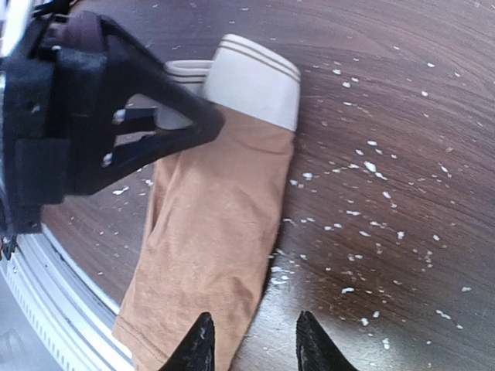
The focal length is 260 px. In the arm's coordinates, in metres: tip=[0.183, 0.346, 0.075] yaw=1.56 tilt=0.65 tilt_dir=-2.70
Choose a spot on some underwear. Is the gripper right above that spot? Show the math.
Underwear: pixel (209, 233)
Going straight down, the gripper lands at: (289, 287)
Gap right in the picture ≈ -0.044 m
Gap up in the picture ≈ 0.036 m
Picture right, in the arm's axes = (cos(yaw), sin(yaw)) = (cos(1.56), sin(1.56)) = (0.011, 1.000)
Picture up, in the arm's axes = (-sin(yaw), cos(yaw)) = (-1.000, 0.011)
Move = gap right * picture right + gap up * picture up = -0.044 * (0.011, 1.000) + 0.036 * (-1.000, 0.011) = (-0.036, -0.044) m
New position = tip + move = (0.183, 0.346) + (-0.036, -0.044) = (0.147, 0.302) m
Distance to move = sqrt((-0.036)^2 + (-0.044)^2) = 0.057 m
Lined up (within 0.02 m)? 0.057 >= 0.02, so no
